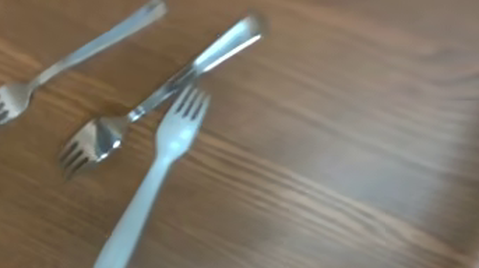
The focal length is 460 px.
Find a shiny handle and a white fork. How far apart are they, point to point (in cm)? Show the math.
Shiny handle: pixel (245, 31), depth ≈ 32.5 cm
White fork: pixel (179, 126), depth ≈ 33.1 cm
Difference across the image ≈ 8.2 cm
Depth difference = 33.1 − 32.5 = 0.6 cm
Distance = √(difference across the image² + depth difference²) = √(8.2² + 0.6²) = 8.2 cm
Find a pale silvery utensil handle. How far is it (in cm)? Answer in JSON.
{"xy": [115, 257], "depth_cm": 34.1}
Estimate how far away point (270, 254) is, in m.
0.332
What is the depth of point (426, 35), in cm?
31.5
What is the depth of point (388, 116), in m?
0.320
